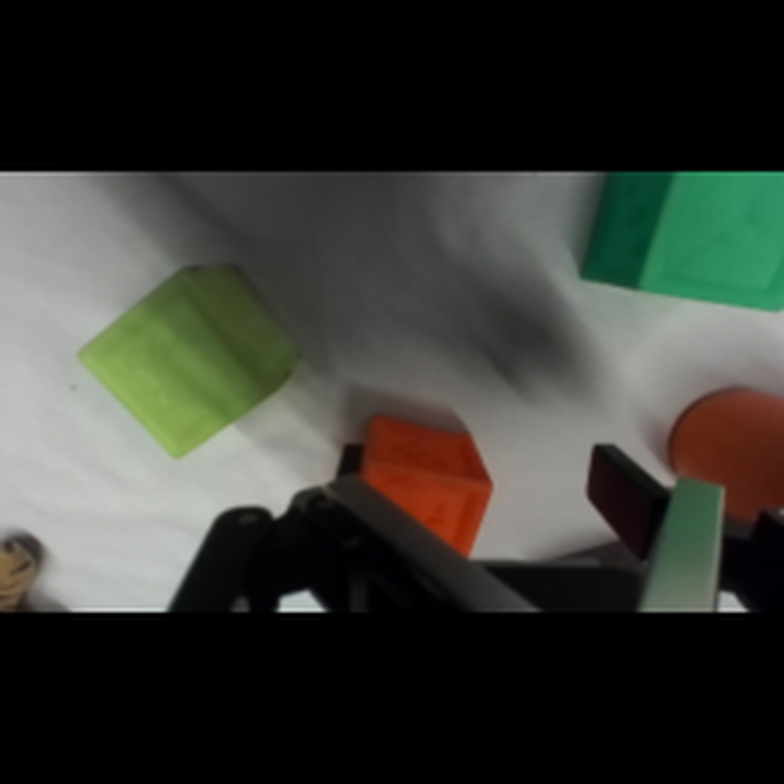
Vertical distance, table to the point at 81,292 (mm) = 0
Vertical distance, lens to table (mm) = 207
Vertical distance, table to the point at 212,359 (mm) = 50
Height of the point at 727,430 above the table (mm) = 29
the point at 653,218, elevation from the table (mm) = 49
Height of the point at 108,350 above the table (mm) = 52
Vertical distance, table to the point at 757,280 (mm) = 56
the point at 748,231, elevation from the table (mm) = 56
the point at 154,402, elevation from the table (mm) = 51
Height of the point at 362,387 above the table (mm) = 0
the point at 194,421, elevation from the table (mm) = 50
